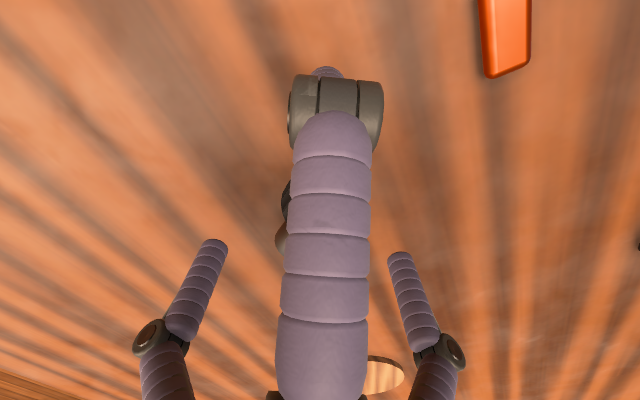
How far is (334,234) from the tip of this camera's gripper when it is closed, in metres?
0.092

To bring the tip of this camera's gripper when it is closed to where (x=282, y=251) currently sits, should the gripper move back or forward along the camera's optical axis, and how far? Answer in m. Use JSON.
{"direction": "forward", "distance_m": 0.030}

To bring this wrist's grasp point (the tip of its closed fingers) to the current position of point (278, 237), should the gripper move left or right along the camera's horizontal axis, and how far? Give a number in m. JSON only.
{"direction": "left", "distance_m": 0.021}

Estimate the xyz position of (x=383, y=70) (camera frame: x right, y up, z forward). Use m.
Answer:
(0.029, 0.058, 0.122)

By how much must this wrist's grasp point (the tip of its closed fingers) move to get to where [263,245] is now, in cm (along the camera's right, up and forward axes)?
(-3.6, -2.7, 5.9)

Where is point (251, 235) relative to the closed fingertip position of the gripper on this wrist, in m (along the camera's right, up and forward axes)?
(-0.043, -0.019, 0.053)

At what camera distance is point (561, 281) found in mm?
215

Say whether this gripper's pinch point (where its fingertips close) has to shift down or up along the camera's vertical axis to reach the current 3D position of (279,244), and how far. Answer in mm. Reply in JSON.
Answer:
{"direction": "down", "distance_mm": 21}

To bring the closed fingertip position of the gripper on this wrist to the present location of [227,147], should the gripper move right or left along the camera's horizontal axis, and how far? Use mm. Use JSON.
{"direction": "left", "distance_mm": 46}

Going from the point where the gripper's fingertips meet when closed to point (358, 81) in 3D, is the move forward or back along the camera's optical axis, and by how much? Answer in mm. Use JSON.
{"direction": "back", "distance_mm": 83}

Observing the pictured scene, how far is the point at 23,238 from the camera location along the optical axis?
0.186 m

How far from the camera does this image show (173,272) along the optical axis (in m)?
0.208

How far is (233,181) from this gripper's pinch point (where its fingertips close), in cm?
5.6

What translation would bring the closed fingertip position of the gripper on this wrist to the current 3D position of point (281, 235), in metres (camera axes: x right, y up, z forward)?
(-0.019, -0.015, 0.026)

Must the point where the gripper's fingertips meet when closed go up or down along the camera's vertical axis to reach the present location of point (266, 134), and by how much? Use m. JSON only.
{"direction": "up", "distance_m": 0.039}

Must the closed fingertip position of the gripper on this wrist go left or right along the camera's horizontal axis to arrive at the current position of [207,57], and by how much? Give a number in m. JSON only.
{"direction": "left", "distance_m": 0.046}

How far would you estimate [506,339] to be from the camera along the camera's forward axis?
272mm

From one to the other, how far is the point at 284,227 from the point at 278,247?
1.6 centimetres
